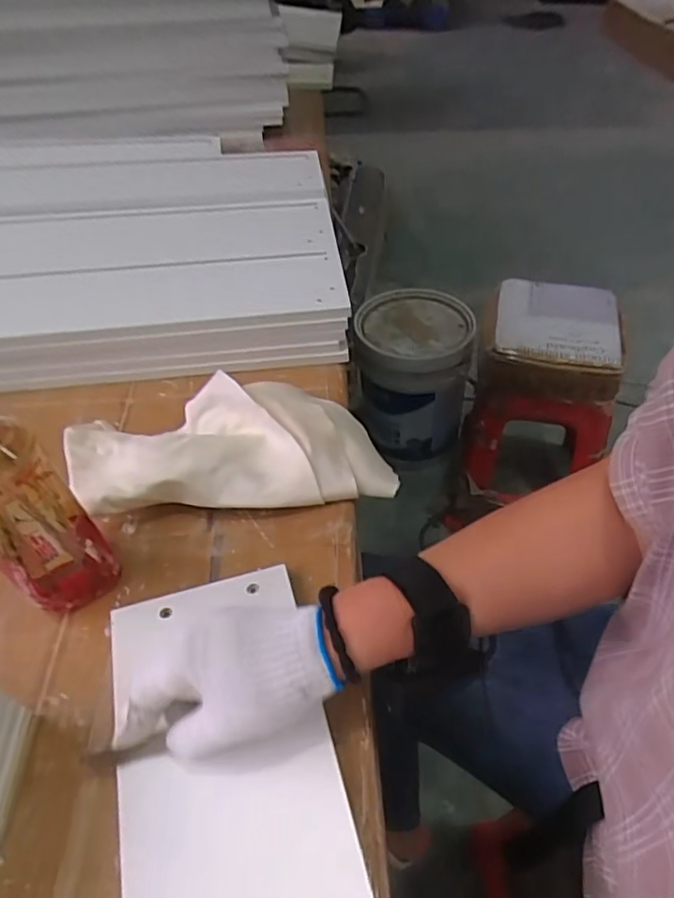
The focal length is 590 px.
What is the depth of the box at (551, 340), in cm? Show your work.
Edges: (480, 340), (623, 340)
True size ≈ 30.3 cm
Apparent size = 623 − 480 = 143 px
Depth = focal length × true size ÷ apparent size = 590 × 30.3 ÷ 143 = 125.0 cm
